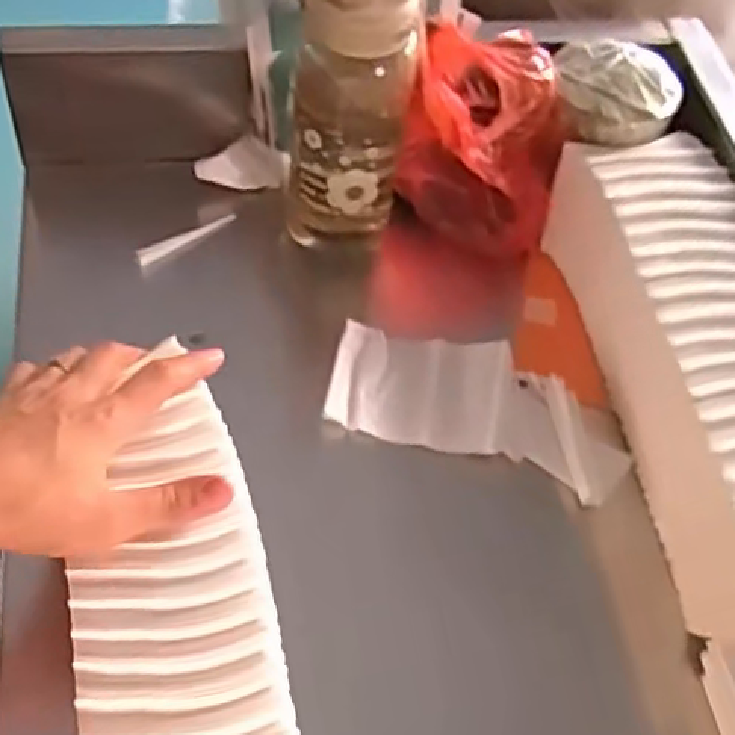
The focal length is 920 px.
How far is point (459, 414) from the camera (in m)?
0.604
